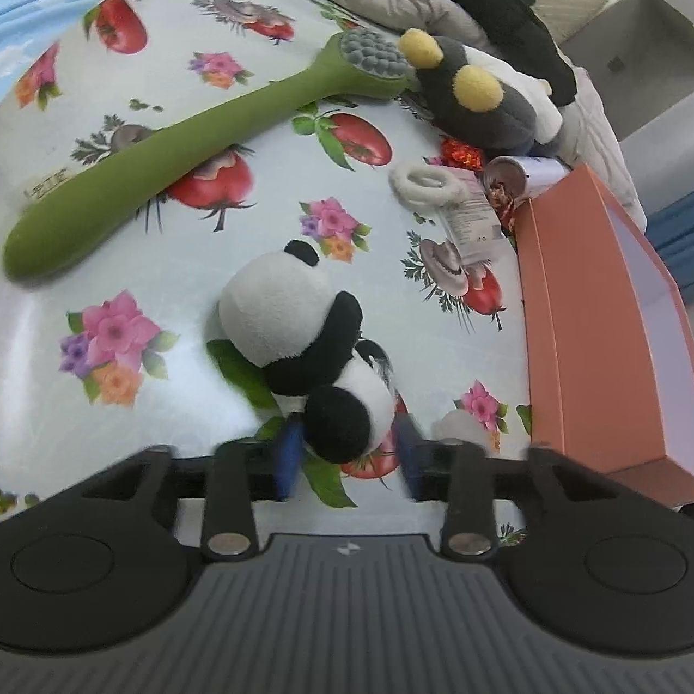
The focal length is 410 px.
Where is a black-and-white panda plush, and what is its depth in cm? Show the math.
Location: (283, 314)
Edge pixels: (251, 261), (381, 441)
Size in pixels = √((381 - 251)² + (441 - 261)²) = 222 px
Actual size ≈ 9.9 cm
Depth = focal length × actual size / size in pixels = 410 × 9.9 / 222 = 18.3 cm
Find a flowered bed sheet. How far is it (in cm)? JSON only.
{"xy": [107, 360], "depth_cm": 17.1}
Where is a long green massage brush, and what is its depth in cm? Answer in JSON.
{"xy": [56, 232], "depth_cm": 15.3}
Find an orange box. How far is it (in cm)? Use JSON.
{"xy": [619, 397], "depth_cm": 26.3}
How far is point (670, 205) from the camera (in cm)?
191.1
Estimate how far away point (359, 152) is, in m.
0.346
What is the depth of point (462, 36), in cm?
52.4
